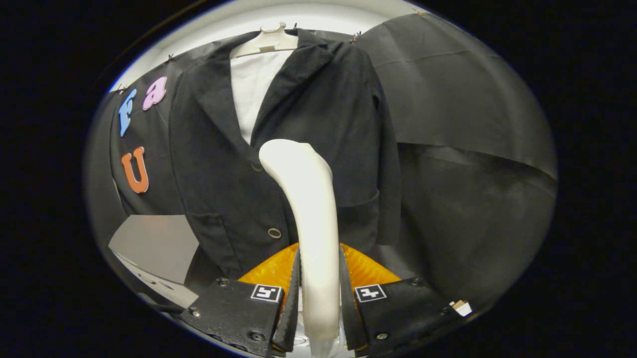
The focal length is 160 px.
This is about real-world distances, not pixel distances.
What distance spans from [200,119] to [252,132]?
0.096 metres

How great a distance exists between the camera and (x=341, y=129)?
0.224 meters

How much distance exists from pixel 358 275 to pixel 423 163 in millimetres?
490

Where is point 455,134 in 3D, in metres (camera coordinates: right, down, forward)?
(0.370, -0.156, 0.310)

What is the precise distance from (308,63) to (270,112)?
0.110m

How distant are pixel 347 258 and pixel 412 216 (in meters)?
0.553

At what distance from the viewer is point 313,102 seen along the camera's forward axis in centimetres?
20.7

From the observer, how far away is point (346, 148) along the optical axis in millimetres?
232

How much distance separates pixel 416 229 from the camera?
540 millimetres

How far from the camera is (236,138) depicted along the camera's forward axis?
17.4 centimetres

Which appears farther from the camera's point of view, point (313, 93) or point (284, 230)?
point (284, 230)

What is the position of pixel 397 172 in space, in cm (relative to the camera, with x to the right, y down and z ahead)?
(14.1, -2.1, 28.2)

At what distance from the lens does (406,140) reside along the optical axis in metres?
0.461

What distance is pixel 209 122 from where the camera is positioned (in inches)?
6.83

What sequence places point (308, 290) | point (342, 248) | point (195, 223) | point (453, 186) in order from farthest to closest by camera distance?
point (453, 186)
point (195, 223)
point (342, 248)
point (308, 290)

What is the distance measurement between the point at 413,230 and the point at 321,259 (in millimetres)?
603

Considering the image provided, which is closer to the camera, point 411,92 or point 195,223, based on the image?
point 195,223

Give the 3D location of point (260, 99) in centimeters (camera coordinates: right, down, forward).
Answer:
(-9.4, -14.2, 19.5)

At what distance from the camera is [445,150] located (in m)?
0.359

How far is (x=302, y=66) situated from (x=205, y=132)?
0.183m

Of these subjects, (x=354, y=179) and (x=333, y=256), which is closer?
(x=333, y=256)

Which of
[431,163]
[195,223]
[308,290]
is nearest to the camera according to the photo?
[308,290]

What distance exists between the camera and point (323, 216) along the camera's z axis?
4.90 inches
